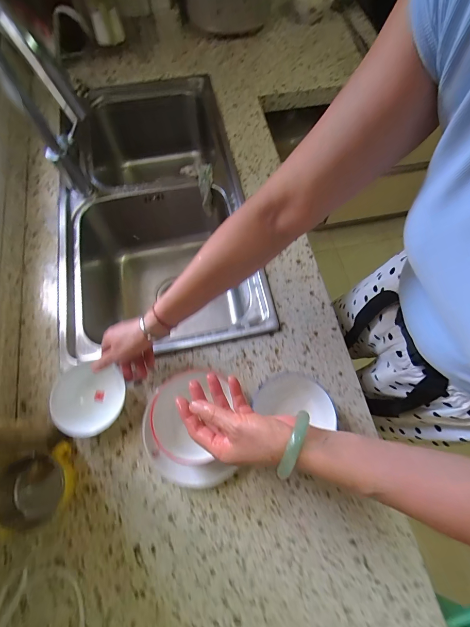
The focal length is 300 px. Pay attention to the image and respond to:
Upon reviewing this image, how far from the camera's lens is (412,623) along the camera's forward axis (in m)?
0.409

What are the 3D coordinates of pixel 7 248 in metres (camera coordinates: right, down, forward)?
(-0.444, -0.127, 0.582)

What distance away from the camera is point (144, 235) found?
782 mm

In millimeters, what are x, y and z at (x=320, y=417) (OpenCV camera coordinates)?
(133, 162, 464)

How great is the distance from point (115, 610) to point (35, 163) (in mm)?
847

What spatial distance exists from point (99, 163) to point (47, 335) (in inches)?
27.24

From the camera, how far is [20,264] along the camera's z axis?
594mm

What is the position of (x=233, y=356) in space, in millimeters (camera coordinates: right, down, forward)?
(-3, 78, 539)

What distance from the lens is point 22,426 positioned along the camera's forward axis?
0.385 meters

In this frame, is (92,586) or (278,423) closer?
(278,423)

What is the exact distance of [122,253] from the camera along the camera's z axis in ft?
2.628

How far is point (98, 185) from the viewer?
0.663 metres

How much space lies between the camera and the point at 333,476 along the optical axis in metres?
0.268

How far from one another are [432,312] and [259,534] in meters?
0.393

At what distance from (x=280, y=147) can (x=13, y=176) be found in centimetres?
83.9

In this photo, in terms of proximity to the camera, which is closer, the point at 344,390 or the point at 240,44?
the point at 344,390

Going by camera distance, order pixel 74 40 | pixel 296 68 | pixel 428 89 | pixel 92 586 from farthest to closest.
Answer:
pixel 296 68, pixel 74 40, pixel 92 586, pixel 428 89

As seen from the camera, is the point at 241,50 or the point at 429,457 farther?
the point at 241,50

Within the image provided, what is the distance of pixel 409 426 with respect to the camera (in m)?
0.538

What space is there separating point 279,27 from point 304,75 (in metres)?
0.221

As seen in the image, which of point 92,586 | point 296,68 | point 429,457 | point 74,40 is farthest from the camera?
point 296,68

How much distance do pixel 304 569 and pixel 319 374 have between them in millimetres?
283

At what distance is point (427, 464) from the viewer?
281 mm
